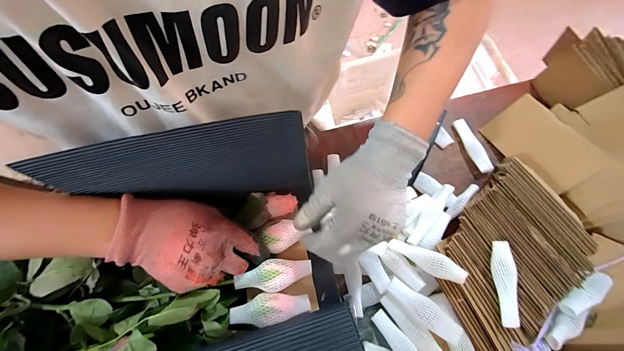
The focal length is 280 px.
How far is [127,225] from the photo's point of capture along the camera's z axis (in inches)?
9.25

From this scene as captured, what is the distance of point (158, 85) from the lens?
0.18 meters

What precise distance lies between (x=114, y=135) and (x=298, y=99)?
0.17 m

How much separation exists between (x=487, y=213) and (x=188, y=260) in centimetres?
34.9

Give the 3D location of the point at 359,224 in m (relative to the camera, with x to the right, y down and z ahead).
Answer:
(0.041, 0.042, 0.236)

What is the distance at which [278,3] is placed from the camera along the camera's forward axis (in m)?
0.17

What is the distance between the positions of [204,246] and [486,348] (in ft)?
1.08

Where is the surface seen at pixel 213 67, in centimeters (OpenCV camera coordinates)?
(-7.0, -7.7, 19.8)

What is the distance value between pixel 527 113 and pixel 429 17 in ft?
0.92

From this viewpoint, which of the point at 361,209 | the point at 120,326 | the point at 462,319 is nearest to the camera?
the point at 361,209

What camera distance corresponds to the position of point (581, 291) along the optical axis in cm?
32.0

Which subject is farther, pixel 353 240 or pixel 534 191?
pixel 534 191

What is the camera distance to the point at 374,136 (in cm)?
24.8

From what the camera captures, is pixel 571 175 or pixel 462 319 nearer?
pixel 462 319

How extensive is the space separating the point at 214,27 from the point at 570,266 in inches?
17.37

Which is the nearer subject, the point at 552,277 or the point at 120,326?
the point at 120,326

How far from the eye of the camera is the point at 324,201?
0.860 feet

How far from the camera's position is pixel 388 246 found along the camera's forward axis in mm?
356

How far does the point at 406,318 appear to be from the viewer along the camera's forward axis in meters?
0.33

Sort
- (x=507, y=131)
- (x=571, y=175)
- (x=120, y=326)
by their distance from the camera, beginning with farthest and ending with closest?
(x=507, y=131) > (x=571, y=175) > (x=120, y=326)

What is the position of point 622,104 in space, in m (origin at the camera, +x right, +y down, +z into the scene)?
(0.466, -0.106, 0.414)

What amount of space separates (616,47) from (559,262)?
339 mm

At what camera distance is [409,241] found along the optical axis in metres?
0.35
